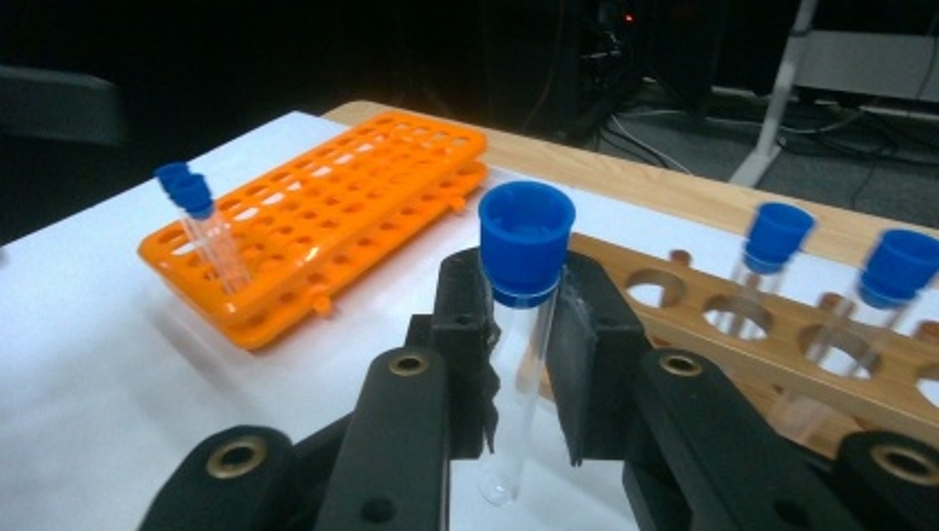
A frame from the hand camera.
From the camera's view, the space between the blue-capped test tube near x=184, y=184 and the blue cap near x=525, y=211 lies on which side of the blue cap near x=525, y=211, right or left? Left.
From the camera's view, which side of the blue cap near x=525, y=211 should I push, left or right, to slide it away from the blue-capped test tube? Left.
